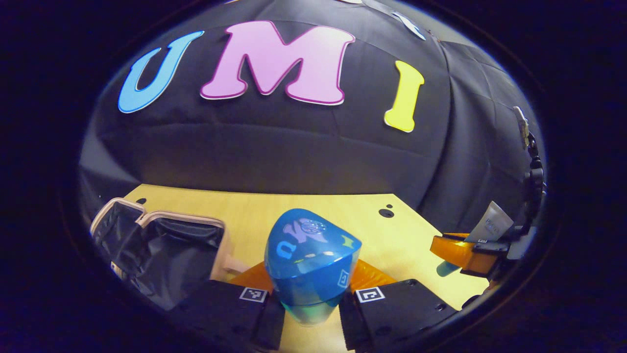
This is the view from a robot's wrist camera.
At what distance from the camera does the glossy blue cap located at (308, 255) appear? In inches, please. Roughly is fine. about 3 in
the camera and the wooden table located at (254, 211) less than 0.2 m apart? no
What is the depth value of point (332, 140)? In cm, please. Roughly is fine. about 41 cm
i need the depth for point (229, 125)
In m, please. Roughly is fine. about 0.33 m
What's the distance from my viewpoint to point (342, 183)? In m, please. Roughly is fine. about 0.52 m
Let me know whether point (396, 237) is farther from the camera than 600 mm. no
